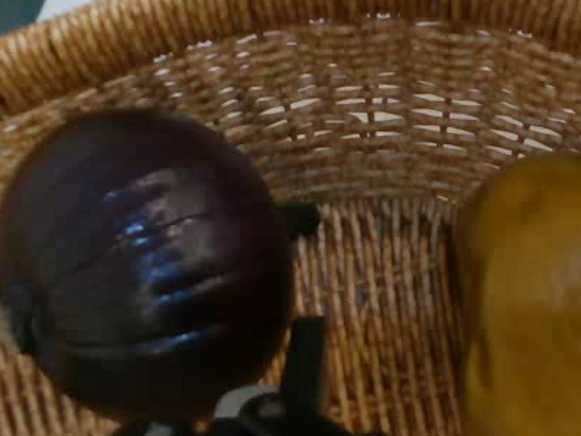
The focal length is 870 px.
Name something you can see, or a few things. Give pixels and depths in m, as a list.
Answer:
- dark purple onion (142, 263): 0.192 m

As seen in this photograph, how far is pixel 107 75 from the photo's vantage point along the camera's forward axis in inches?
9.01

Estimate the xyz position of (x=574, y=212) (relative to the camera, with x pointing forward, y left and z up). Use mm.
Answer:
(193, -64, 1)

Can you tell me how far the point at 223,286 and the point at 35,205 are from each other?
0.046m

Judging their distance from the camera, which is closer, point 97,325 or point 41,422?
point 97,325

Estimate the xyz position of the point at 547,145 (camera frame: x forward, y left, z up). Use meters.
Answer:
(0.226, -0.067, 0.019)

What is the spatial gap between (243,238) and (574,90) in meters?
0.089

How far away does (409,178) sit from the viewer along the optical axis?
0.251 m

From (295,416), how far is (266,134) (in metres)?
0.132

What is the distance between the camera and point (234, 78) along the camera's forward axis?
235 millimetres

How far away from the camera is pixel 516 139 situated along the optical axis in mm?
231

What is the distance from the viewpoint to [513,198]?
0.203 meters

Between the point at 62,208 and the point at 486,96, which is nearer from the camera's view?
the point at 62,208

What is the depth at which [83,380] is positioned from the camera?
203 mm

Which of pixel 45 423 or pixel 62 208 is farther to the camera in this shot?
pixel 45 423

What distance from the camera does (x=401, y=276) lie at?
25.2 cm

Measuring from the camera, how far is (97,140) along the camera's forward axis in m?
0.203

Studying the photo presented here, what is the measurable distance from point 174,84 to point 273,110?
0.092 feet
